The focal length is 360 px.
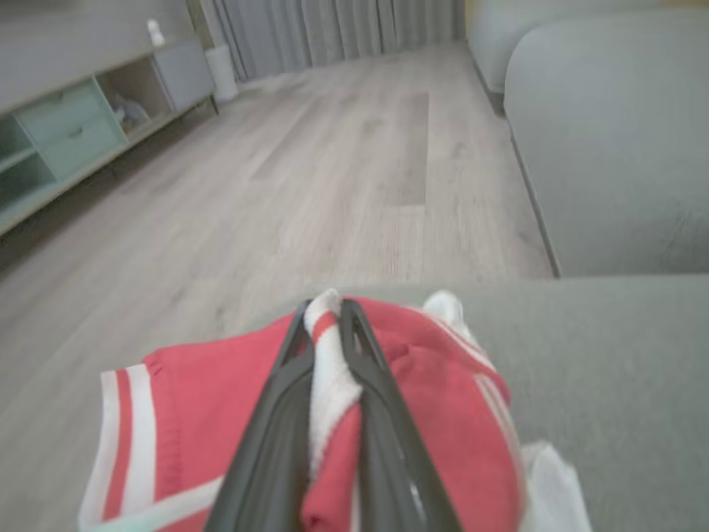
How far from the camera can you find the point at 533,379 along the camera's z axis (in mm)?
217

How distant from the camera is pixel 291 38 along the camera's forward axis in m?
3.188

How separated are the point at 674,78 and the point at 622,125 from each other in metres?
0.154

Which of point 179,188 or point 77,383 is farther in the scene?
point 179,188

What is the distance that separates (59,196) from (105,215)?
0.604 metres

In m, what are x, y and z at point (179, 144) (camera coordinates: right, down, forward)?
(-1.074, -0.751, 2.170)

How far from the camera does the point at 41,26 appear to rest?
5.483 feet

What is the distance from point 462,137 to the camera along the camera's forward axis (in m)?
1.473

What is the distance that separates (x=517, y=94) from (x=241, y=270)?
954 mm

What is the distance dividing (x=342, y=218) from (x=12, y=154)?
136.9cm

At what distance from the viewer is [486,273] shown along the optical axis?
2.778ft

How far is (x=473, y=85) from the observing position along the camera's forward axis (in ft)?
6.508

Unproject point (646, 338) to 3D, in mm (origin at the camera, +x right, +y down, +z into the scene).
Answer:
(179, 44, 227)

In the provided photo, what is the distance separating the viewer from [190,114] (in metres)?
2.759

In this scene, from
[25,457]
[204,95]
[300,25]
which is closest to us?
[25,457]

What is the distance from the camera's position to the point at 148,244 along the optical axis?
4.088 ft

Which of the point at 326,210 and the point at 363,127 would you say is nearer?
the point at 326,210

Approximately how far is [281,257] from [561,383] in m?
0.895

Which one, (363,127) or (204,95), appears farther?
(204,95)

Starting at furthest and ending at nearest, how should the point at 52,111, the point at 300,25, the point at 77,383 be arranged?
the point at 300,25 > the point at 52,111 > the point at 77,383

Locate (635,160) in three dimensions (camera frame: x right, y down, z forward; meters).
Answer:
(0.353, -0.132, 0.472)

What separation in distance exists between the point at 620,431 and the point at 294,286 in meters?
0.798

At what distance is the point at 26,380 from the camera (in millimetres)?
813
